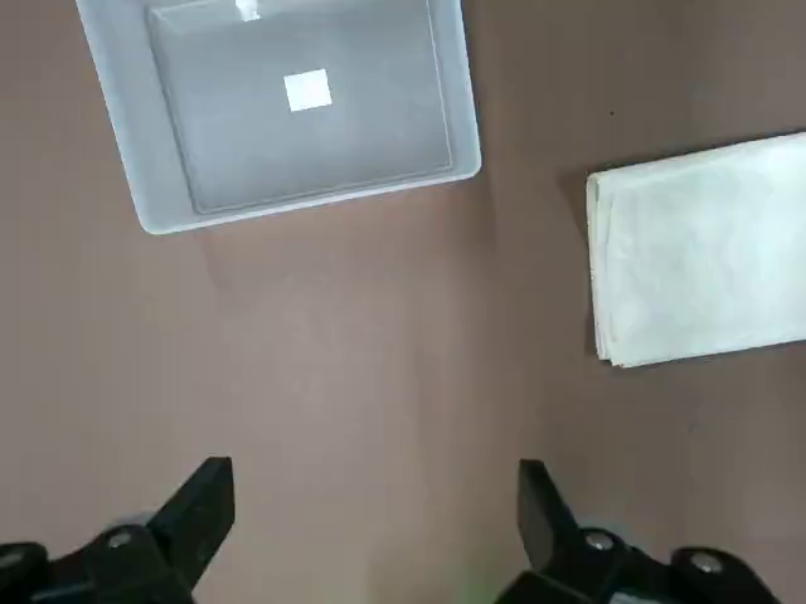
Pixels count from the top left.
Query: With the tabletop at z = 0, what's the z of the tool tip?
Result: The tool tip's height over the tabletop is 42 cm.
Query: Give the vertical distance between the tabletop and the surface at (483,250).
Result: Measured up from the tabletop, the surface at (483,250) is at 0 cm.
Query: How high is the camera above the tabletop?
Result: The lens's height over the tabletop is 56 cm.
